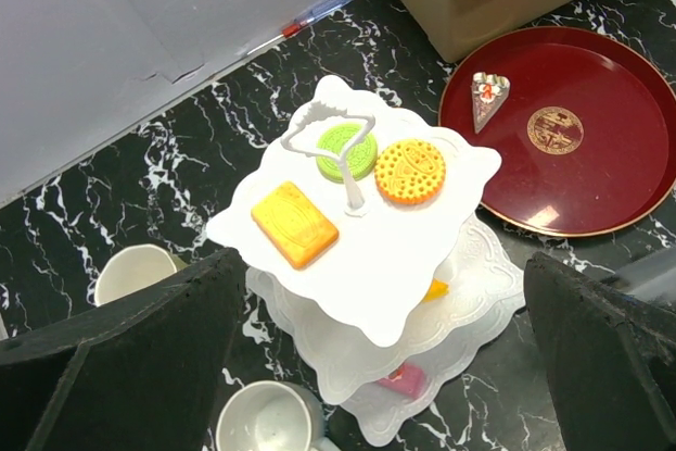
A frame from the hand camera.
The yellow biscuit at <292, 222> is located 17 centimeters from the end effector's fingertips.
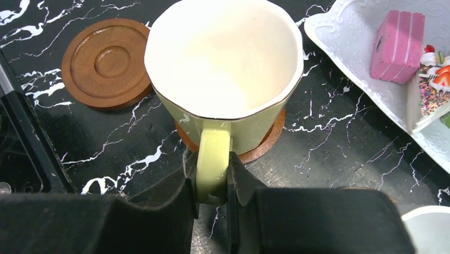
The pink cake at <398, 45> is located 21 centimeters from the end effector's fingertips.
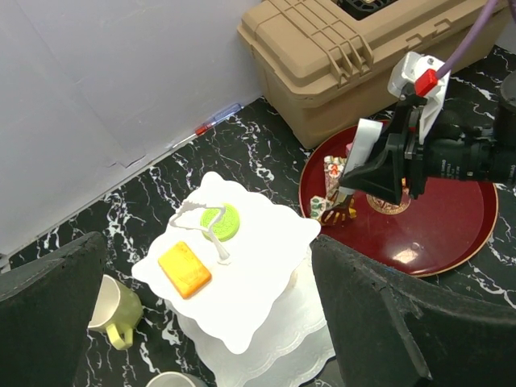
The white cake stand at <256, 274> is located 20 centimeters from the end effector's fingertips.
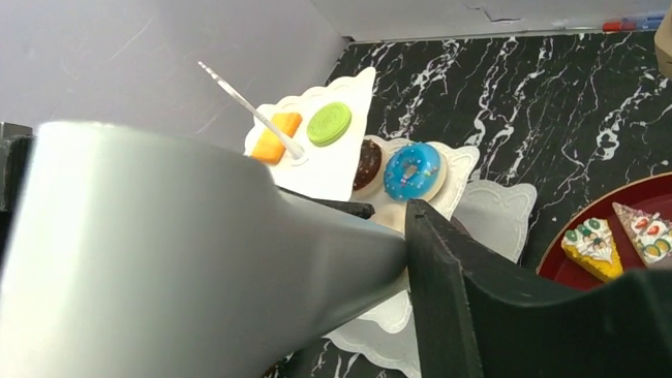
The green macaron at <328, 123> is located 25 centimeters from the end effector's fingertips.
